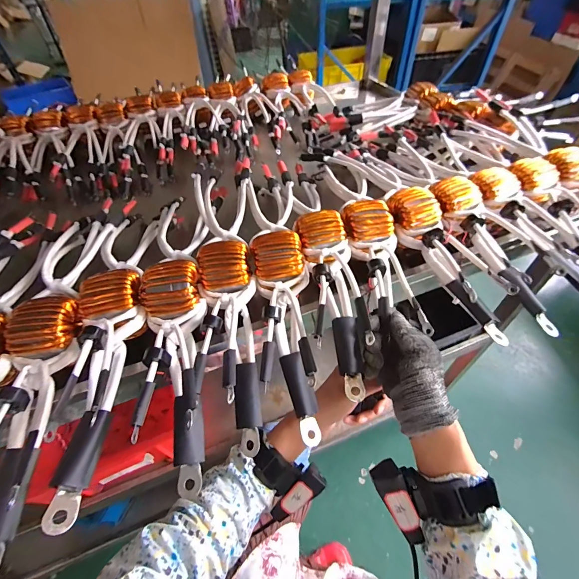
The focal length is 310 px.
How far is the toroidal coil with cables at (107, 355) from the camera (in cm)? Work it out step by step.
Edge pixels: (116, 268), (63, 534)
Real size ≈ 27.2 cm
Apparent size = √((116 − 63)² + (534 − 268)²) = 271 px
Depth = focal length × real size / apparent size = 310 × 27.2 / 271 = 31.1 cm
